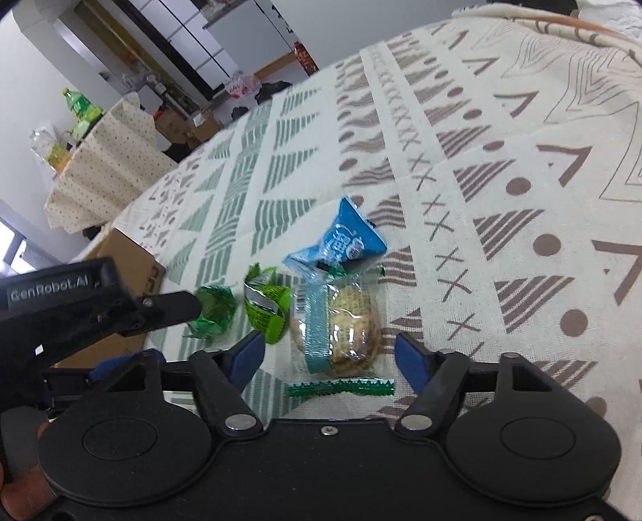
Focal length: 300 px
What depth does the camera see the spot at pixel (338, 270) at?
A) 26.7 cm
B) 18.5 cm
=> B)
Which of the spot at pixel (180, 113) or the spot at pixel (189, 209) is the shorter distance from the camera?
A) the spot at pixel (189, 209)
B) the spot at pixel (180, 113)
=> A)
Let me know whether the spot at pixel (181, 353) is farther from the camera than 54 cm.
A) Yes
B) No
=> B)
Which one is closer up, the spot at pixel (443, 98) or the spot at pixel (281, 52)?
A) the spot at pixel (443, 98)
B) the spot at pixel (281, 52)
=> A)
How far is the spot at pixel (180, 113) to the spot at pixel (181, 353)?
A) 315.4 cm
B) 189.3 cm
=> A)
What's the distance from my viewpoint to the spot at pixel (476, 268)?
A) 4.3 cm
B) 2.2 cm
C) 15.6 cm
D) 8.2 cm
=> C)
